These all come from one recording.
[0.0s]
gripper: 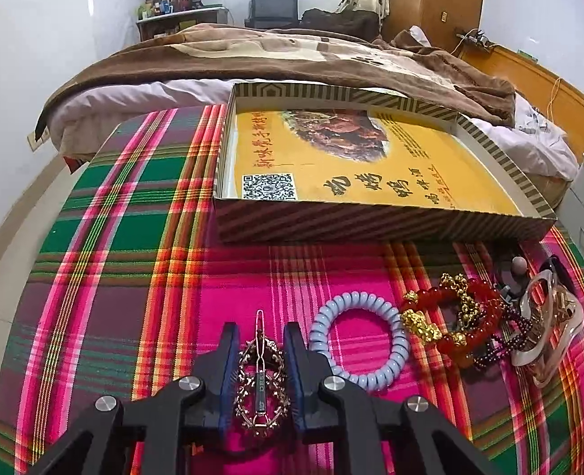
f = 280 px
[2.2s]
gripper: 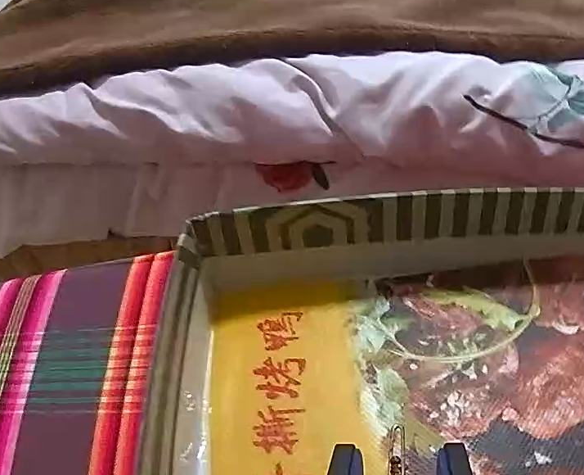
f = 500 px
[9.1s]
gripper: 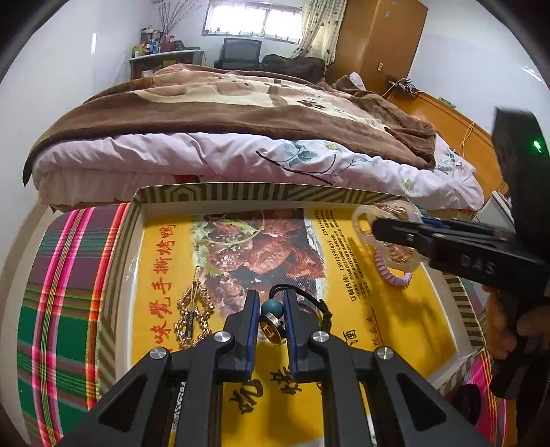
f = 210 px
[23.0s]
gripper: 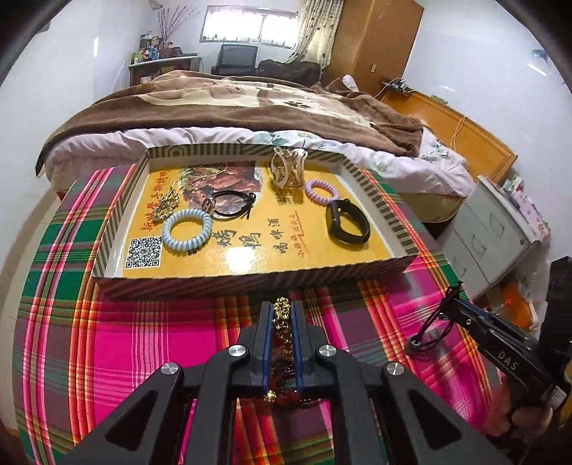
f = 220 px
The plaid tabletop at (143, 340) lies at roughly 13.7 cm from the camera.
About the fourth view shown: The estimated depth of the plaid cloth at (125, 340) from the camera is 13.1 cm.
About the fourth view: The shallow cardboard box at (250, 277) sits 16.3 cm from the camera.
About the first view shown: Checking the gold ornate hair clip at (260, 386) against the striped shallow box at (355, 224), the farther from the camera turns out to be the striped shallow box.
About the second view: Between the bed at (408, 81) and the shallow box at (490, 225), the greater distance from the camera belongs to the bed.
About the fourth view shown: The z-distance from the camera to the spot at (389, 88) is 146.7 cm.
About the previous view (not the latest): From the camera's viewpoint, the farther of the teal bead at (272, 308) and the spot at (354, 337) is the spot at (354, 337).
